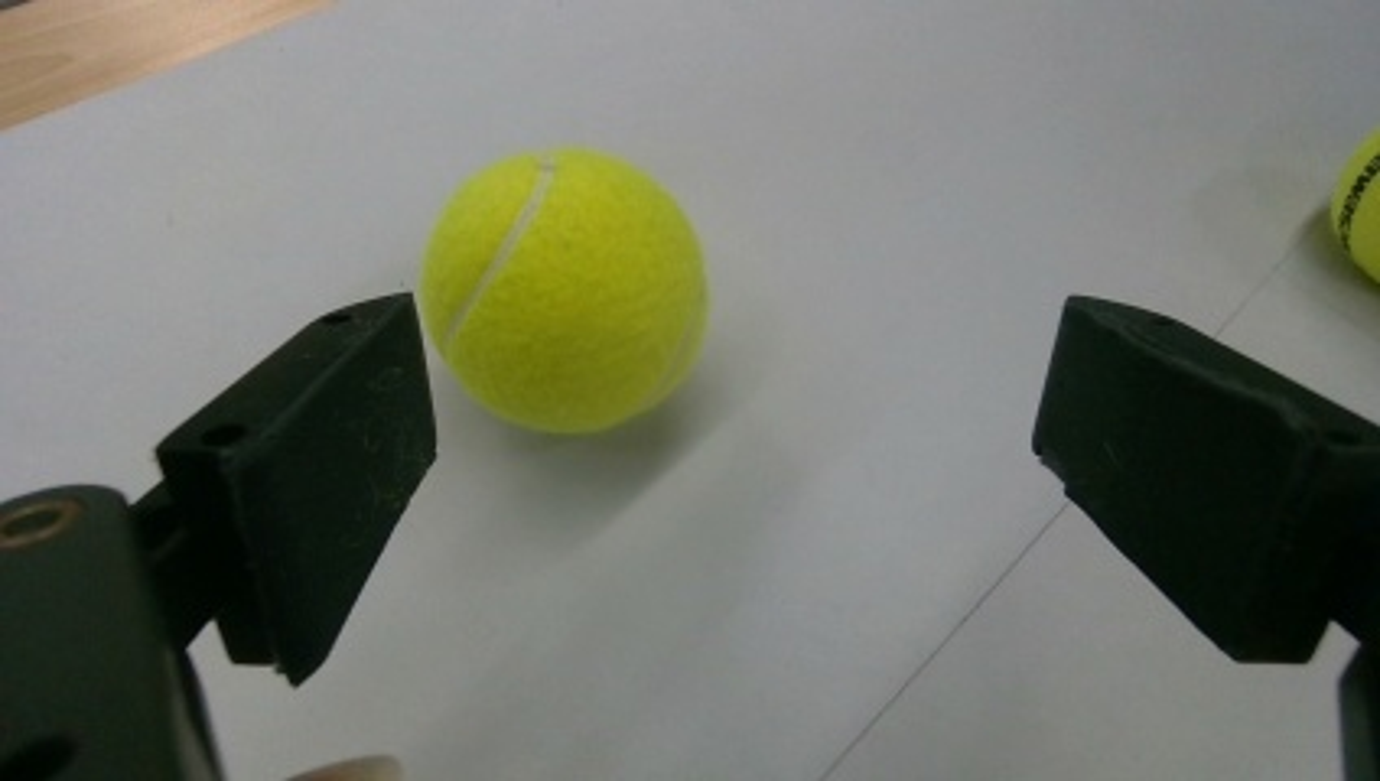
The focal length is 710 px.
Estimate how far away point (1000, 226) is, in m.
0.234
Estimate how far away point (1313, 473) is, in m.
0.062
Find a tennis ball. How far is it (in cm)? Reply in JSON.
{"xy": [561, 268], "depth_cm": 13.9}
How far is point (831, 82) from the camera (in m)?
0.262
